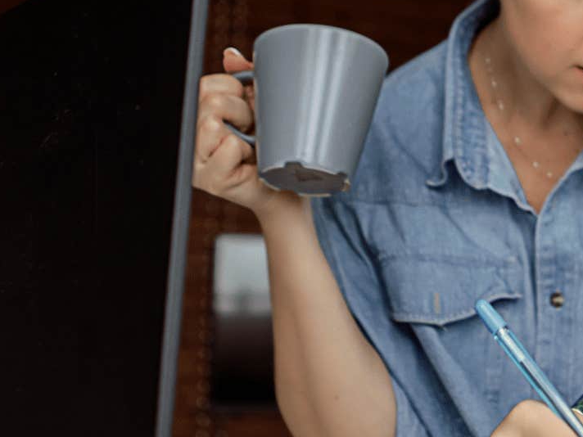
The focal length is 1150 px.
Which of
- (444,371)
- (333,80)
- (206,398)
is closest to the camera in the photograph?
(333,80)

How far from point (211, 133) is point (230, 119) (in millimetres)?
21

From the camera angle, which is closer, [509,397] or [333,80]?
[333,80]

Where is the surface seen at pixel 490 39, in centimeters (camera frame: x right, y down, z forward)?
(26, -23, 148)

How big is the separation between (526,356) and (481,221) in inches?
25.2

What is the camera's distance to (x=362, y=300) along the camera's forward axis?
4.37 ft

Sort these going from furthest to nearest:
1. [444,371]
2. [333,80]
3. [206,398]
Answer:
[206,398]
[444,371]
[333,80]

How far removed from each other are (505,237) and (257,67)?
51 cm

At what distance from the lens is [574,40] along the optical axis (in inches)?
47.2

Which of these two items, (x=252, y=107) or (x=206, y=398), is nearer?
(x=252, y=107)

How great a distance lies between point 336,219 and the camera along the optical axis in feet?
4.47

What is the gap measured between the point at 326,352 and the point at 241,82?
0.34 m

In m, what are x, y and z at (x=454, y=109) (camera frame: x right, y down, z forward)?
(0.20, -0.13, 1.37)

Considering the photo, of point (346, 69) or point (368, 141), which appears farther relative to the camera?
point (368, 141)

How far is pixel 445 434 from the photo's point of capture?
1.31 meters

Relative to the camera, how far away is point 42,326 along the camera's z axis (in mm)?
647

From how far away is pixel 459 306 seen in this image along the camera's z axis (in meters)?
1.29

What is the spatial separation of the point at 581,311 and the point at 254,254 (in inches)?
124

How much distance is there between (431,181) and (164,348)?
0.85m

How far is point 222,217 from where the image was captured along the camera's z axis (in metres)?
4.38

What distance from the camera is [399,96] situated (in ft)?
4.65

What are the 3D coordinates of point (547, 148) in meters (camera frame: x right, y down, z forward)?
(0.32, -0.09, 1.41)

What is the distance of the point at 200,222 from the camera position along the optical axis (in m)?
4.34
